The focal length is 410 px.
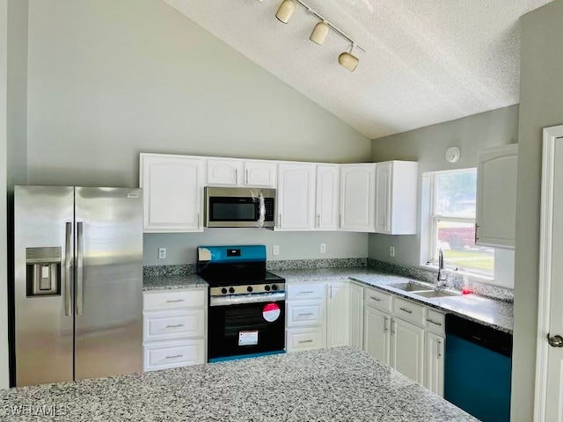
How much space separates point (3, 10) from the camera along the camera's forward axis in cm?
292

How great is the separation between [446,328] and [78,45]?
3912 millimetres

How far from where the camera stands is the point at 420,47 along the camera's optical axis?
297 cm

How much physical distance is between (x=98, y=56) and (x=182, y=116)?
0.91 m

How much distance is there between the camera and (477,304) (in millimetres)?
3041

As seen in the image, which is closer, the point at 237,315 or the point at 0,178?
the point at 0,178

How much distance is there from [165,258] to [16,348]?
1445mm

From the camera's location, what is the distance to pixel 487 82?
299 centimetres

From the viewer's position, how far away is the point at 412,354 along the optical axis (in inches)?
129

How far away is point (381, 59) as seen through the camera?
3.30 meters

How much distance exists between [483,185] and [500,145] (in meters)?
0.39

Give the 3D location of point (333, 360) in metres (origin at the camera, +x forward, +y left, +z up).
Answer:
(1.76, -0.23, -0.64)

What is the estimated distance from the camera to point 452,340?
9.39 feet

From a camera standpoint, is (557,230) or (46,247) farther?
(46,247)

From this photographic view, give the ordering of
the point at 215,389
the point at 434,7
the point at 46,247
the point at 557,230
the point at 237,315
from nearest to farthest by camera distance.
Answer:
the point at 215,389 < the point at 557,230 < the point at 434,7 < the point at 46,247 < the point at 237,315

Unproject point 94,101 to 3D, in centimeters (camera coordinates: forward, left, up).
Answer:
(379, 173, 101)

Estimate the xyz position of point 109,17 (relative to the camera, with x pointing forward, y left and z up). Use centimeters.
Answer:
(380, 160, 180)

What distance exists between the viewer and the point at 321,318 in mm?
4078

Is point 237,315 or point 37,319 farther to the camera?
point 237,315

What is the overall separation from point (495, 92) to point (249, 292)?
2.60m

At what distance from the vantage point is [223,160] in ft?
12.9

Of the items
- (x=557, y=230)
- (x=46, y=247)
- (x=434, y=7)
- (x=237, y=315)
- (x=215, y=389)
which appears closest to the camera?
(x=215, y=389)

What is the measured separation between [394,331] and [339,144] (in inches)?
86.5
